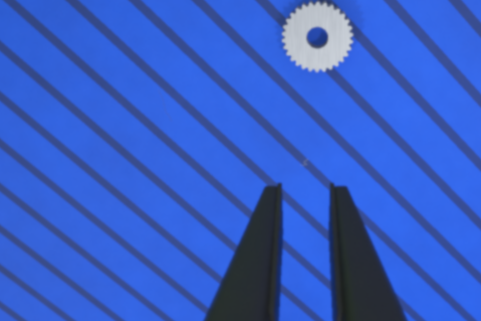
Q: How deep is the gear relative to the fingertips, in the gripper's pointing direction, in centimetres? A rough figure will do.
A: 19 centimetres
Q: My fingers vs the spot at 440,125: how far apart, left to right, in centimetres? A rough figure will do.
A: 8 centimetres to the right
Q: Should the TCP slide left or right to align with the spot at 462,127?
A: Right
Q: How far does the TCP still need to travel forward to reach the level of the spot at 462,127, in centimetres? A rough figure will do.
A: 18 centimetres
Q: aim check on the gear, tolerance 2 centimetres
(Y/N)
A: N
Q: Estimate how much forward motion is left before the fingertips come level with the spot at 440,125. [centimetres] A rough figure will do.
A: 18 centimetres
